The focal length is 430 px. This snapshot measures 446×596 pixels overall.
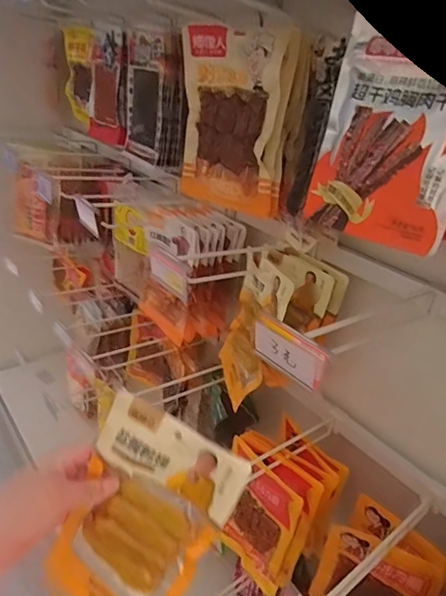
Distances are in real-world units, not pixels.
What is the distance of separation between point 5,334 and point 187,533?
5.039 ft

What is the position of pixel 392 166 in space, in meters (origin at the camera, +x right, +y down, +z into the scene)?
(0.152, -0.118, 0.386)

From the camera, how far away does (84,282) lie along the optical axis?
1.262 metres

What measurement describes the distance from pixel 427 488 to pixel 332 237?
0.407 metres

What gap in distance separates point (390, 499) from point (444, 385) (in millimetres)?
203

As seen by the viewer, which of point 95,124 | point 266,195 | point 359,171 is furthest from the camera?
point 95,124

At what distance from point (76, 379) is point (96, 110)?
951 mm

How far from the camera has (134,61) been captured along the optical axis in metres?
0.934

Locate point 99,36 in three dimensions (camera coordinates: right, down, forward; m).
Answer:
(-0.294, -0.623, 1.027)

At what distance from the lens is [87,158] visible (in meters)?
1.171

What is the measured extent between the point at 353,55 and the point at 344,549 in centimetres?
63.1

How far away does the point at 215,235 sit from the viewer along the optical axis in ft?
2.540

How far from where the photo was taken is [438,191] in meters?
0.372

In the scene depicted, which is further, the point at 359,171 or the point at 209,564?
the point at 209,564

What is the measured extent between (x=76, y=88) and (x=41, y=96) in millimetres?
234

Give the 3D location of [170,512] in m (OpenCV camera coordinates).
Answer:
(-0.051, 0.210, 0.421)

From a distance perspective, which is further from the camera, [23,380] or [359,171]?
[23,380]

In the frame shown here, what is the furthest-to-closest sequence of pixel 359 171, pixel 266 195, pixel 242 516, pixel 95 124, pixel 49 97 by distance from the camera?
pixel 49 97 → pixel 95 124 → pixel 242 516 → pixel 266 195 → pixel 359 171

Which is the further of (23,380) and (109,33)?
(23,380)

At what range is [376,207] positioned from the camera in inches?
15.70

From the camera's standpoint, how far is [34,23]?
1.165 m

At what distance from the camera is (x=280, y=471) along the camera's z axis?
68.0 centimetres

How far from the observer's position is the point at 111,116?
42.82 inches
